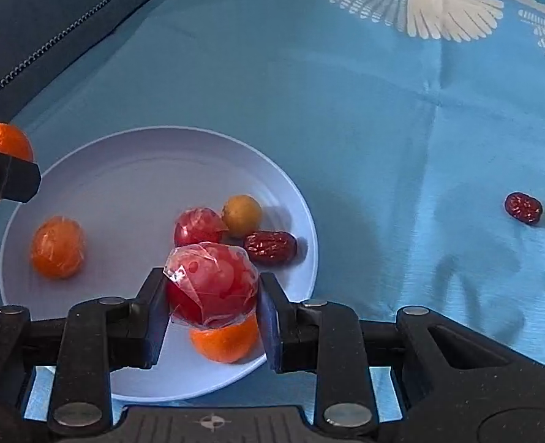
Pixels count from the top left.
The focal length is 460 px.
Does pixel (x=454, y=160) appear deeper in the image than pixel (x=304, y=391)? (yes/no)
Yes.
For my depth test, please say which of pixel (x=318, y=132) and pixel (x=49, y=311) is the farther object. Tell me briefly.
Probably pixel (x=318, y=132).
What distance is there between pixel (x=2, y=278) and pixel (x=180, y=106) (centimetres)? Tell me briefly.
About 20.7 centimetres apart.
So how far away from us is pixel (x=180, y=106) in this picture (centimetres)? Tell me briefly.
I'd estimate 37.5 centimetres.
For pixel (x=2, y=278) and pixel (x=245, y=189), which is farther from the camera? Tell me briefly.
Pixel (x=245, y=189), by depth.
